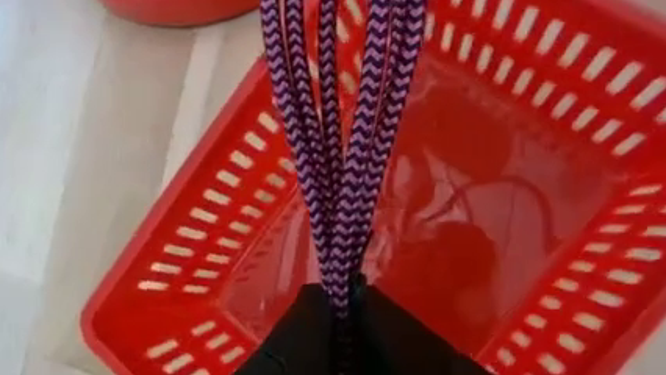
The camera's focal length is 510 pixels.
<question>Give me the direct distance from point (194,275) to the red basket seen at (460,232). Report lengths in mm.</question>
<answer>90</answer>
<question>Estimate how far point (562,122) lies from point (219,322) in the physical scene. Report lengths in mm.</question>
<answer>131</answer>
<question>which one closer to camera, point (313,172) or point (219,322)?</question>
<answer>point (313,172)</answer>
<question>is point (421,224) nearer to camera compared to point (38,172)
Answer yes or no.</question>
<answer>yes</answer>
